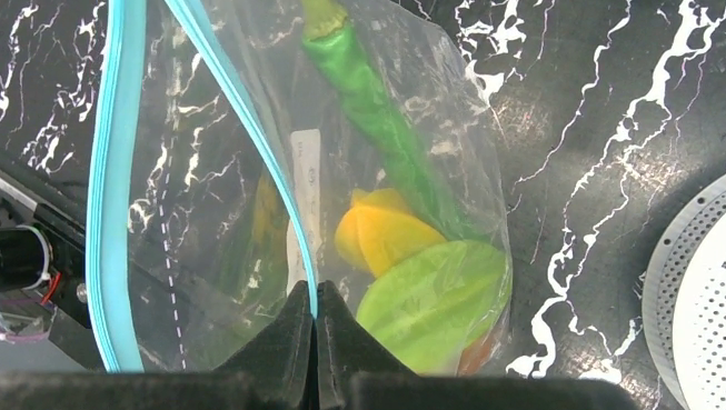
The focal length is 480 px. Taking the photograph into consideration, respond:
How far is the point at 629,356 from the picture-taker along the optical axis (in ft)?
1.05

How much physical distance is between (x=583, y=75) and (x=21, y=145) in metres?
0.52

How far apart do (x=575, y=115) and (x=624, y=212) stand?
0.07 m

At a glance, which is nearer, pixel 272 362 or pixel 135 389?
pixel 135 389

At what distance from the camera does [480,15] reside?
34.2 centimetres

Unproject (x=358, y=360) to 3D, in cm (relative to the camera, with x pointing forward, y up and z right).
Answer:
(8.5, -2.8, -0.1)

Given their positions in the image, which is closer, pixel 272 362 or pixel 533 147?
pixel 272 362

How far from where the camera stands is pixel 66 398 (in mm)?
31

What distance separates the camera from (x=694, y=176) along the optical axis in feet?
1.01

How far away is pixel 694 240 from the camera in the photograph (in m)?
0.30

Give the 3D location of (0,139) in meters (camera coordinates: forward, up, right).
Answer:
(0.486, 0.071, -0.390)

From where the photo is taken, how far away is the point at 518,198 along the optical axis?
33.9 cm

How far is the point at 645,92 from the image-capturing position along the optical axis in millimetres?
316

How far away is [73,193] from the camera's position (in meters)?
0.46

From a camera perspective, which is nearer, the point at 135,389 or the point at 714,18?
the point at 135,389

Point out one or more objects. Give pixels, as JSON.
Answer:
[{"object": "light blue zipper", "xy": [116, 178]}, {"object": "bag", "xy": [216, 156]}, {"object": "green pepper", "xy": [371, 89]}]

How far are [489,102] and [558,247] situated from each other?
108 millimetres

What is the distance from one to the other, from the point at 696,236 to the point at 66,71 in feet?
1.75
